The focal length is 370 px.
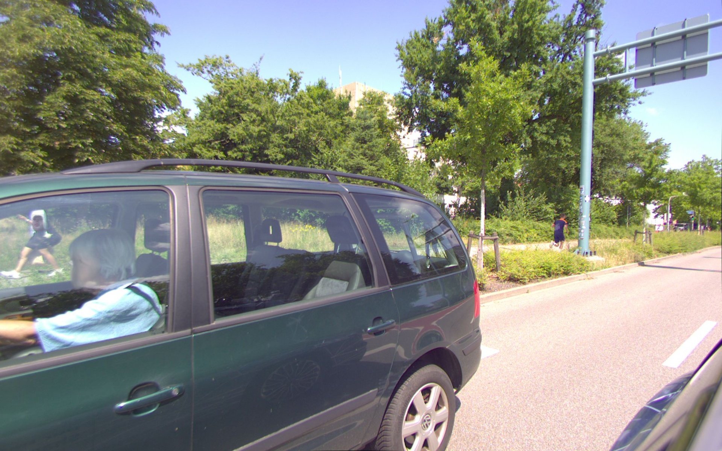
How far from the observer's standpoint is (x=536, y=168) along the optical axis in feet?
128

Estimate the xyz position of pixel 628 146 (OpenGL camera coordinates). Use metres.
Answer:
(24.41, 6.43, -33.40)

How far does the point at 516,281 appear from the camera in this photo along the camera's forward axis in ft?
28.4

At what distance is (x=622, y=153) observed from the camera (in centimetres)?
3312

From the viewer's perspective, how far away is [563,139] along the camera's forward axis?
893 inches

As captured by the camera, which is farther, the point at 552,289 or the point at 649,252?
the point at 649,252

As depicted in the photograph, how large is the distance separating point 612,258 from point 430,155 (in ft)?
28.1

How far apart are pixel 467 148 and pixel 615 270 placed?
7.16m

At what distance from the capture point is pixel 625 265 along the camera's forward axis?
12506 mm

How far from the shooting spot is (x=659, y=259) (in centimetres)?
1530

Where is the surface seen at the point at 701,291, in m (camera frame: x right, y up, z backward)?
(7.76, -1.52, -8.38)

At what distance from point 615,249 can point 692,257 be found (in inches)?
254

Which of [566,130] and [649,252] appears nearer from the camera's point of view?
[649,252]

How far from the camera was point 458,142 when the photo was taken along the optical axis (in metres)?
8.75

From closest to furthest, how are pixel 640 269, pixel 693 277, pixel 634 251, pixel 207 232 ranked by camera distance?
pixel 207 232, pixel 693 277, pixel 640 269, pixel 634 251

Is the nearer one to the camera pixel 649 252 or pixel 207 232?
pixel 207 232

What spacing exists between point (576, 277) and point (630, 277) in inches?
78.3

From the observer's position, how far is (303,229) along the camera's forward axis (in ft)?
5.89

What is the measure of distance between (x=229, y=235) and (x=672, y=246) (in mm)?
22620

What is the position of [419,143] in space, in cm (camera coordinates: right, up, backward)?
(155, 182, -910)

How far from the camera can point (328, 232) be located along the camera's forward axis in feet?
6.80

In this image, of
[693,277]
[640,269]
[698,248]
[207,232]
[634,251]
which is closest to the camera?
[207,232]

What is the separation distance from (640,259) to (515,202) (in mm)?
11086
